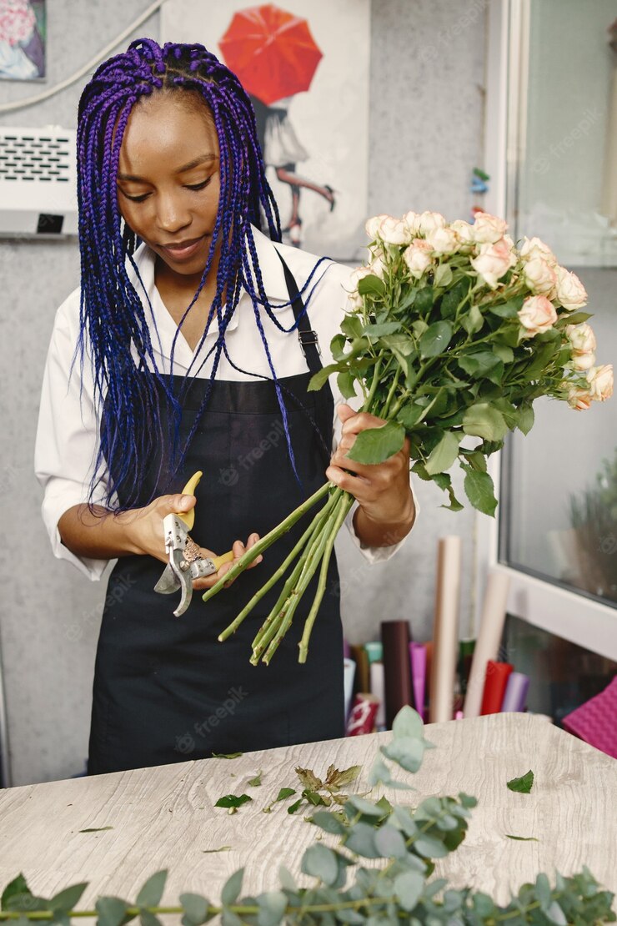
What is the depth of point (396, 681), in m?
2.445
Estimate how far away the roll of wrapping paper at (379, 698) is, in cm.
248.6
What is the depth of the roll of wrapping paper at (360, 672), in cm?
253.1
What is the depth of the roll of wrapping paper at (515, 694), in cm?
234.2
